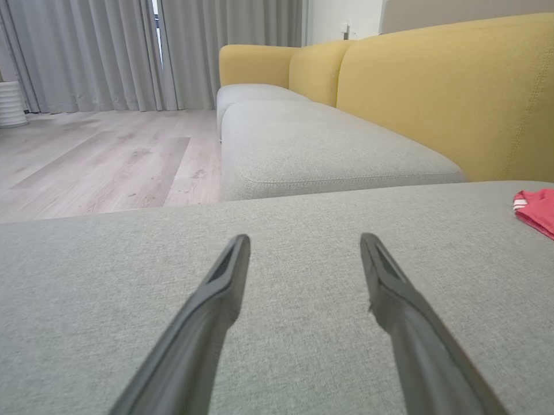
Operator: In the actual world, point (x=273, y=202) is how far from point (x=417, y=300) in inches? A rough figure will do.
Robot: 12in.
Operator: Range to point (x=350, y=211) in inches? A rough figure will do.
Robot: 13in.
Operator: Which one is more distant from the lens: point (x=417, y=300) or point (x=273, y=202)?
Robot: Point (x=273, y=202).
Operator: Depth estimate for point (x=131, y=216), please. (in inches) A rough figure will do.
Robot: 13in.
